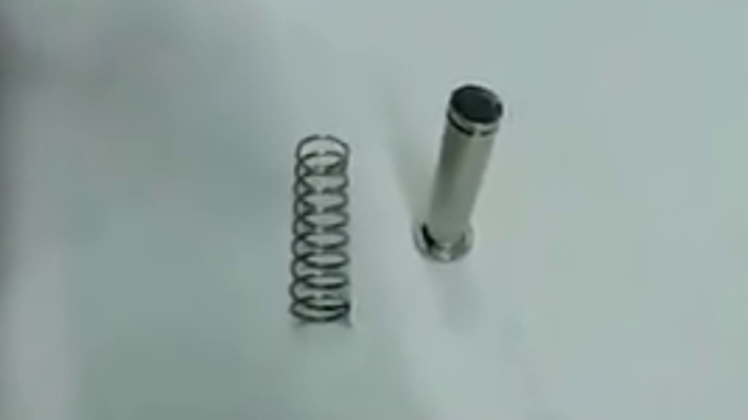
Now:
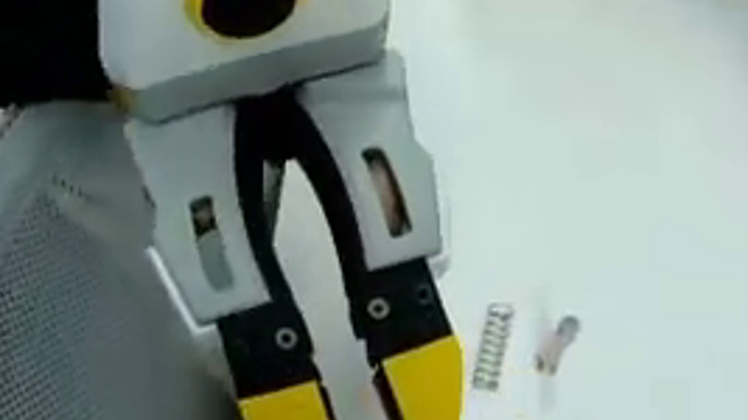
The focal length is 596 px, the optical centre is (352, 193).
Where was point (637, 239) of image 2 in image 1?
[546, 6]
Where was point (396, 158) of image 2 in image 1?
moved
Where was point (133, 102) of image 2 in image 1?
moved
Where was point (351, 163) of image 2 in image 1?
moved
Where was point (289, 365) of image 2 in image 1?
moved
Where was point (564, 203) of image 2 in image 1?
out of view
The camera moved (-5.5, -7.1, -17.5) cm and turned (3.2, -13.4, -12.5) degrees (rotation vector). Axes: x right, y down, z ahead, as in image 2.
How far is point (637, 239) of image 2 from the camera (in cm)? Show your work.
Same point in image 1: (546, 6)
Lens distortion: too large to triangulate
Depth: about 37.5 cm
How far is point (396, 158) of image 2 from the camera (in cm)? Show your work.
Same point in image 1: it moved, so can't triangulate
Depth: about 16.2 cm
